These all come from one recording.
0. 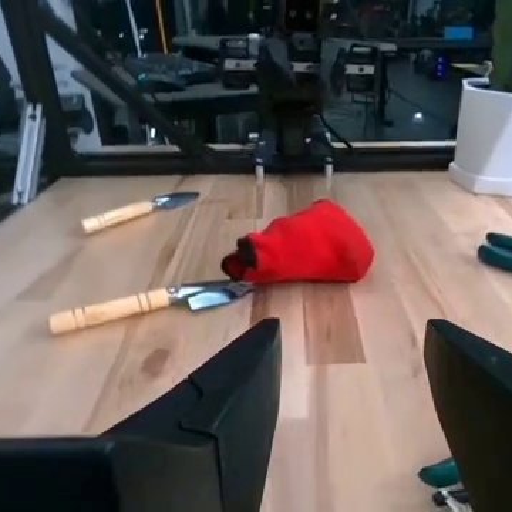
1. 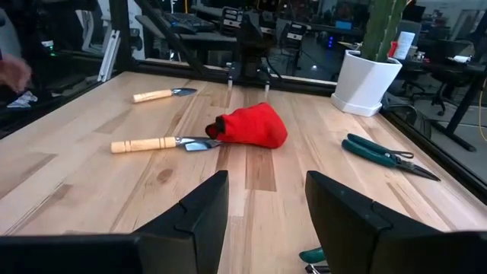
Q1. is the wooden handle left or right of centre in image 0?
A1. Left.

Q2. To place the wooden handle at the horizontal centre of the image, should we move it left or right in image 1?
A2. Right.

